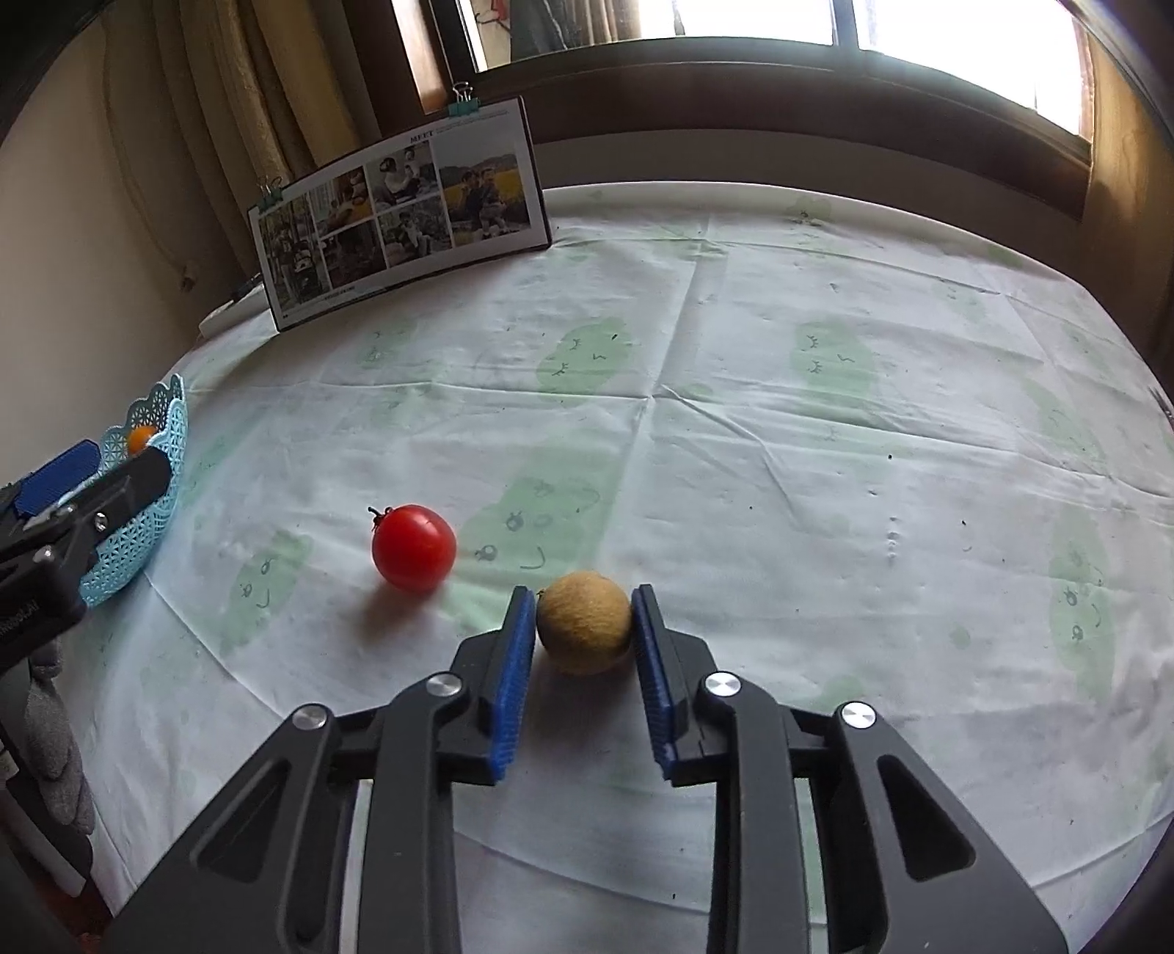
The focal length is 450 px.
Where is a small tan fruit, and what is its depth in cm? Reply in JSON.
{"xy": [585, 622], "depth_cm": 10.6}
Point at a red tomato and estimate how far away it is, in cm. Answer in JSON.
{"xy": [413, 547], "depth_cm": 13.7}
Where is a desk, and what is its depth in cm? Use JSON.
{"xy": [808, 456], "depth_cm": 15.5}
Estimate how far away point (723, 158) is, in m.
0.513
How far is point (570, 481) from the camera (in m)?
0.168
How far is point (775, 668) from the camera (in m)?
0.110
